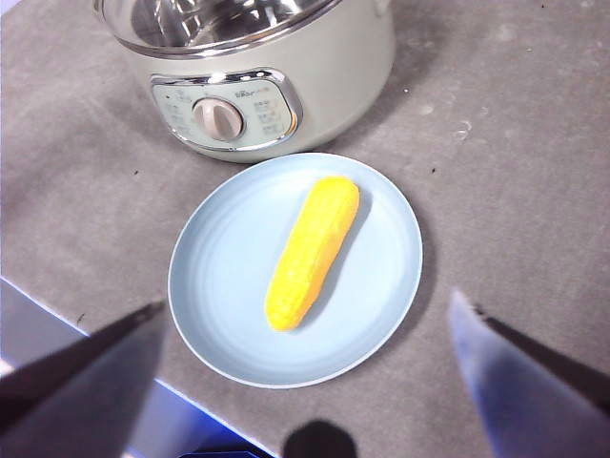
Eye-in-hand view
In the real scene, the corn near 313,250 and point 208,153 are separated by 0.148 metres, point to point.
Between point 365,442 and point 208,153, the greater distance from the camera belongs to point 208,153.
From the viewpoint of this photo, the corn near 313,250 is 0.314 metres away.
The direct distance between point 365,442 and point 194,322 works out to 0.149 metres.
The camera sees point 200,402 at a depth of 0.311 metres.
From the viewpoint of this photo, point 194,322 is 0.329 metres away.
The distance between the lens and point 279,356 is 0.310 metres.
